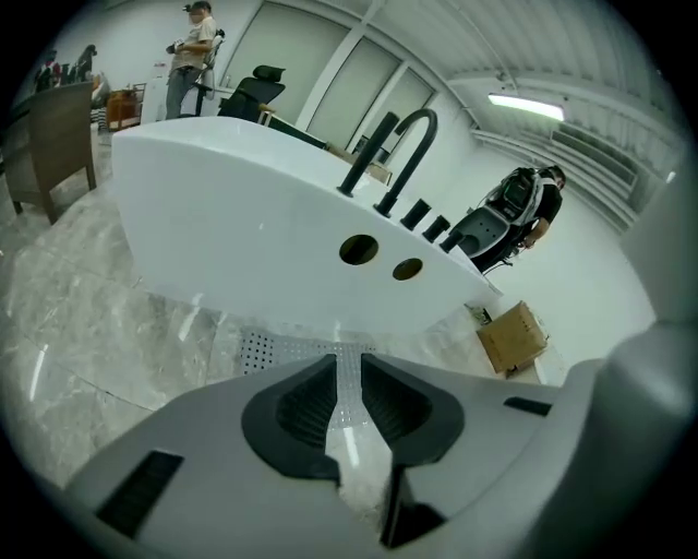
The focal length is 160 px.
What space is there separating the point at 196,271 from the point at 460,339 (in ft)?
6.313

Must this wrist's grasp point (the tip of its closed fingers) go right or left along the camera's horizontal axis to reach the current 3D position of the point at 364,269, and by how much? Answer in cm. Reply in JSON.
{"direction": "right", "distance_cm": 4.3}

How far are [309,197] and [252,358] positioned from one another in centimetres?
56.5

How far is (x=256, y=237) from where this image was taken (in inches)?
13.81

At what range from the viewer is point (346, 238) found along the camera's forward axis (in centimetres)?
39.9

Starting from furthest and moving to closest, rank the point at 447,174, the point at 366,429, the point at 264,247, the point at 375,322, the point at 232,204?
the point at 447,174
the point at 375,322
the point at 366,429
the point at 264,247
the point at 232,204

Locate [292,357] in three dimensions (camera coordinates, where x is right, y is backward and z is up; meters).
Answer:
(-0.216, -0.591, -0.312)

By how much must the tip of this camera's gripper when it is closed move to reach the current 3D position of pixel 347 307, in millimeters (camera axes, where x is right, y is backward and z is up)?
(-11, -529, -62)

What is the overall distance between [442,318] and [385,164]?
315.8cm

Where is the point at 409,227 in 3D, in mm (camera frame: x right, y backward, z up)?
(167, -422, 137)

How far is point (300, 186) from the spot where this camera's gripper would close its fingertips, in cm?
30.7

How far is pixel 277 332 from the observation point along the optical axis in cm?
62.4

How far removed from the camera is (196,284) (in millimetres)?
417

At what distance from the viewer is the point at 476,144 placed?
241.9 centimetres

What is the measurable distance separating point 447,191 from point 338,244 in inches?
156.09

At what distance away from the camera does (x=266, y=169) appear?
0.823 feet

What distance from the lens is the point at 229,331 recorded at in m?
0.525

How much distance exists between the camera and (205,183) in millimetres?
235

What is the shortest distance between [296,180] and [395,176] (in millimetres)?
3453

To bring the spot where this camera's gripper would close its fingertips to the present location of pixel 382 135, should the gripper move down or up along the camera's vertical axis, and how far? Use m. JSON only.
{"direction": "up", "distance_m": 0.323}

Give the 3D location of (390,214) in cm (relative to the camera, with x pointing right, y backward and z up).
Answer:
(11.1, -40.3, 16.5)

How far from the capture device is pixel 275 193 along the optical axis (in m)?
0.287

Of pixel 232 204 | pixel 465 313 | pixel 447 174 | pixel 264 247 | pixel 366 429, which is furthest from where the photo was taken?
pixel 447 174

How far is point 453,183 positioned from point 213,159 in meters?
4.226

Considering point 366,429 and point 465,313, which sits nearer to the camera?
point 366,429

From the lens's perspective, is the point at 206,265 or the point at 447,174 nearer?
the point at 206,265

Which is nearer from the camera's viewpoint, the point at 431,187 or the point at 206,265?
the point at 206,265
